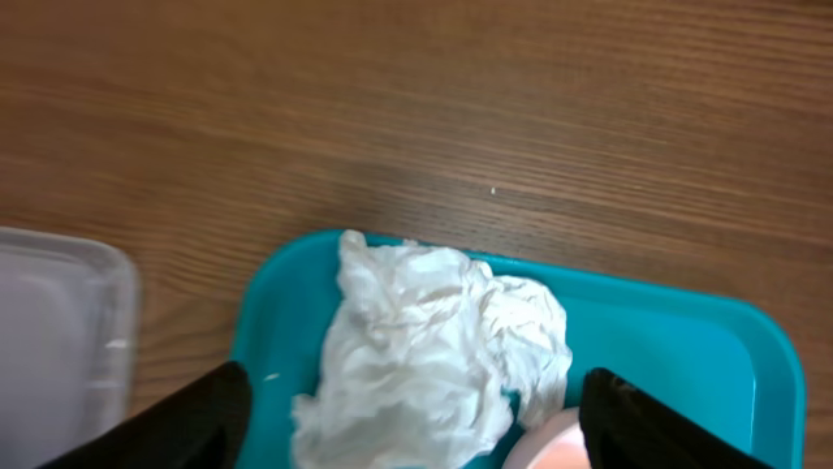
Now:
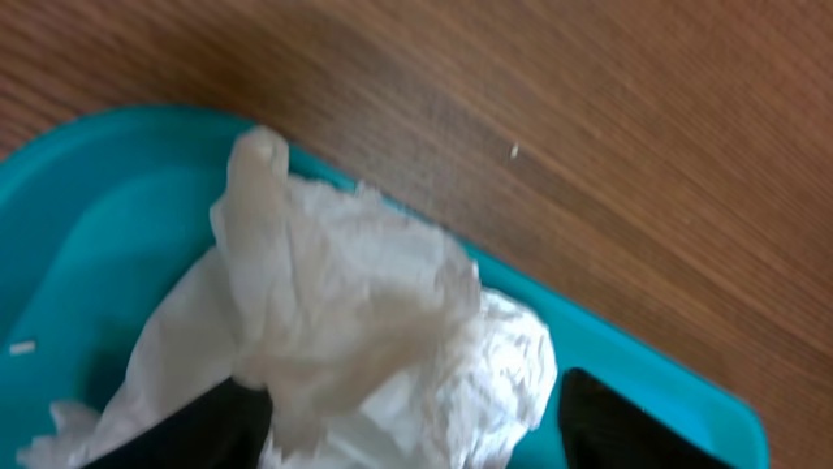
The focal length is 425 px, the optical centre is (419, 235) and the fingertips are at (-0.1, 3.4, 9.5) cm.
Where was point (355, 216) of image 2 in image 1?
[404, 255]
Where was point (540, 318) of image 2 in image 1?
[540, 282]
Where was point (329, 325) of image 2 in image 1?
[405, 305]
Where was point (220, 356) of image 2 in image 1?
[360, 344]
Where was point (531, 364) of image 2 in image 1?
[542, 310]
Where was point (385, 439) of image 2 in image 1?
[465, 375]
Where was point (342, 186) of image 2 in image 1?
[394, 244]
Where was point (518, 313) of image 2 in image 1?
[524, 283]
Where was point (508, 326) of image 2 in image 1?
[518, 291]
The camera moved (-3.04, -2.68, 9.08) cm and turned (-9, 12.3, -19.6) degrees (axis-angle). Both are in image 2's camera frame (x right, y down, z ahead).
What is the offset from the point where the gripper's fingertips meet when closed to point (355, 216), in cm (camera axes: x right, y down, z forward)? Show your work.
Same point in image 1: (404, 255)
Lens distortion: small
Without the rotation = (404, 255) rotated by (9, -12.3, 19.6) degrees = (317, 166)
Parallax in y = 166 − 216 = -50 px
Pixels from centre = 166 − 235 = -69 px
Depth = (focal length × move down − pixels from centre × move ahead) ÷ parallax = (425 × (-2.68) − (-69) × 9.08) ÷ (-50) = (-1139 − (-626.52)) ÷ (-50) = -512.48 ÷ (-50) = 10.2 cm
Right of the camera = (x − centre x) × depth ÷ focal length = (355 − 419) × 10.2 ÷ 425 = -1.5 cm
Down from the camera = (y − centre y) × depth ÷ focal length = (216 − 235) × 10.2 ÷ 425 = -0.5 cm
Offset = (right, down, depth) − fingertips = (-1.5, -0.5, 10.2) − (-0.1, 3.4, 9.5) = (-1.4, -3.9, 0.7) cm
Between the fingers? no
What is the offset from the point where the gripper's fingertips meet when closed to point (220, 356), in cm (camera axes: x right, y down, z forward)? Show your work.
Same point in image 1: (360, 344)
Lens distortion: small
Without the rotation = (360, 344) rotated by (9, -12.3, 19.6) degrees = (243, 238)
Parallax in y = 238 − 356 = -118 px
Pixels from centre = 238 − 235 = 3 px
Depth = (focal length × move down − pixels from centre × move ahead) ÷ parallax = (425 × (-2.68) − 3 × 9.08) ÷ (-118) = (-1139 − 27.24) ÷ (-118) = -1166.24 ÷ (-118) = 9.9 cm
Right of the camera = (x − centre x) × depth ÷ focal length = (220 − 419) × 9.9 ÷ 425 = -4.6 cm
Down from the camera = (y − centre y) × depth ÷ focal length = (356 − 235) × 9.9 ÷ 425 = 2.8 cm
Offset = (right, down, depth) − fingertips = (-4.6, 2.8, 9.9) − (-0.1, 3.4, 9.5) = (-4.5, -0.6, 0.4) cm
Between the fingers? maybe
